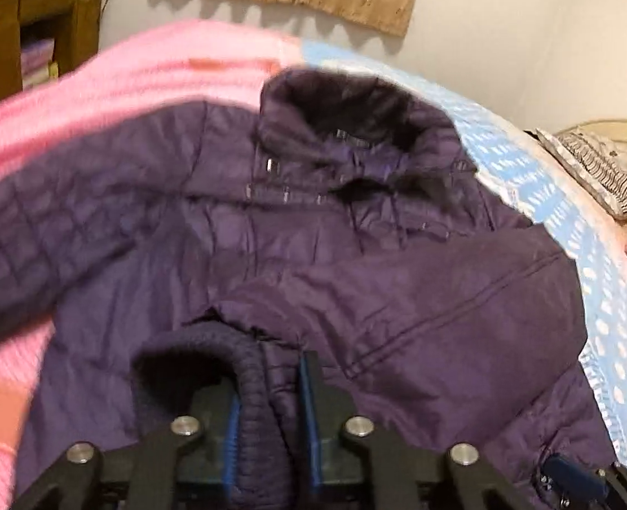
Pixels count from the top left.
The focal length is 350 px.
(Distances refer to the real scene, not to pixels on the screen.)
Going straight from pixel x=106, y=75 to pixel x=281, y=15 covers 165.4 cm.
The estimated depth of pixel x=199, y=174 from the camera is 24.7 cm.
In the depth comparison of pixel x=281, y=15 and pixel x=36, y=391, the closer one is pixel x=36, y=391.
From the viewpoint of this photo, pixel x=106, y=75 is 35.4 cm away.
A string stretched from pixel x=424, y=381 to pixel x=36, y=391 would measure 17.1 cm.
